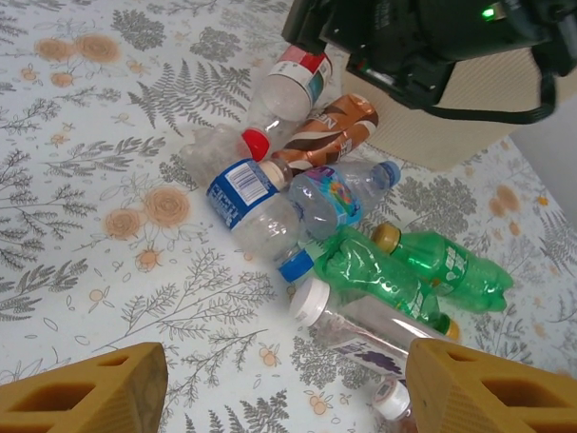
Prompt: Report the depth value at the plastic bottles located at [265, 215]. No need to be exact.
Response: 32 centimeters

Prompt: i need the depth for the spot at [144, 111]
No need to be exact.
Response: 38 centimeters

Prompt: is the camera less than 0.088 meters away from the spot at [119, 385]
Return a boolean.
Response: true

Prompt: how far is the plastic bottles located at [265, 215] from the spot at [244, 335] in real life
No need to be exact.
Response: 10 centimeters

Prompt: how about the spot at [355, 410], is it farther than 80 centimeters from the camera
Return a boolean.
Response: false

